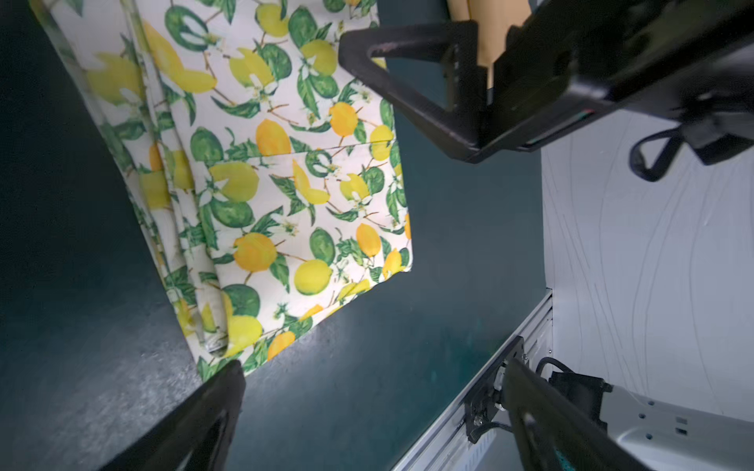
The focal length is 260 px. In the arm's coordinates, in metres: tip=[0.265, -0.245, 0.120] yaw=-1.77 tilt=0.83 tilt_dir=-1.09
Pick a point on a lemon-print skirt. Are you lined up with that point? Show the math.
Lemon-print skirt: pixel (286, 163)
Going straight down, the gripper lands at: (282, 324)
Error right in the picture ~ 0.006 m
Error up in the picture ~ 0.090 m
Picture right, in the arm's axes = (cos(yaw), sin(yaw)) = (cos(-1.77), sin(-1.77)) = (-0.198, -0.980)
Picture up, in the arm's axes = (-sin(yaw), cos(yaw)) = (0.980, -0.198)
Move = error right * picture right + error up * picture up = 0.006 * (-0.198, -0.980) + 0.090 * (0.980, -0.198) = (0.087, -0.024) m
Target = tip + move = (0.265, -0.245) + (0.087, -0.024) = (0.352, -0.269) m
Distance to move = sqrt(0.087**2 + (-0.024)**2) = 0.090 m
Lined up (within 0.02 m)? 0.090 >= 0.02, so no
